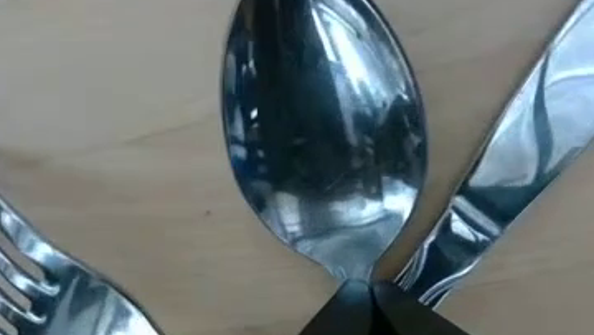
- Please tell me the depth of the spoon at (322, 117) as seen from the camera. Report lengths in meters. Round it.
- 0.10 m
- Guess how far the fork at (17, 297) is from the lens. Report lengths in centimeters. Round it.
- 12 cm
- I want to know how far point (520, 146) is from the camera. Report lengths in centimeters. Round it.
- 11 cm
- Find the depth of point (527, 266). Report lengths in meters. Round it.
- 0.11 m
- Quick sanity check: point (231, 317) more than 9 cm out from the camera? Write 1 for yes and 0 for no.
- 1
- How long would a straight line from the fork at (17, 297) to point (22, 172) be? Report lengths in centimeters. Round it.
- 3 cm
